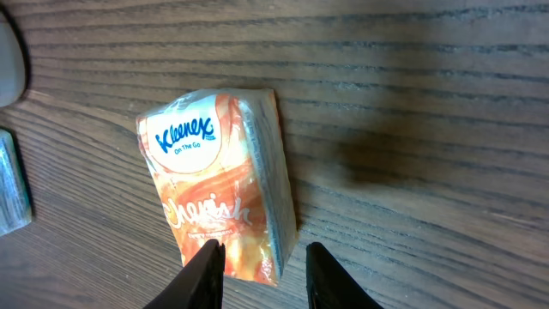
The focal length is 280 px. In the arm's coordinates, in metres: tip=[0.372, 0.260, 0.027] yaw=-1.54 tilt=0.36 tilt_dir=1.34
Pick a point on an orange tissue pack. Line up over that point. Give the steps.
Orange tissue pack: pixel (210, 141)
Where the gripper would land: (279, 241)
Offset right in the picture ≈ -0.024 m
Offset up in the picture ≈ 0.037 m
Picture right, in the arm's axes = (cos(yaw), sin(yaw)) = (cos(-1.54), sin(-1.54)) = (0.031, -1.000)
Picture up, in the arm's axes = (-sin(yaw), cos(yaw)) = (1.000, 0.031)
Move = offset right · picture right + offset up · picture up = -0.024 · (0.031, -1.000) + 0.037 · (1.000, 0.031) = (0.036, 0.025) m
Goal = tip + move = (0.372, 0.260) + (0.036, 0.025) = (0.408, 0.285) m
Length of the move = √(0.036² + 0.025²) = 0.044 m
Lined up to begin with (within 0.02 m)? 0.044 ≥ 0.02, so no
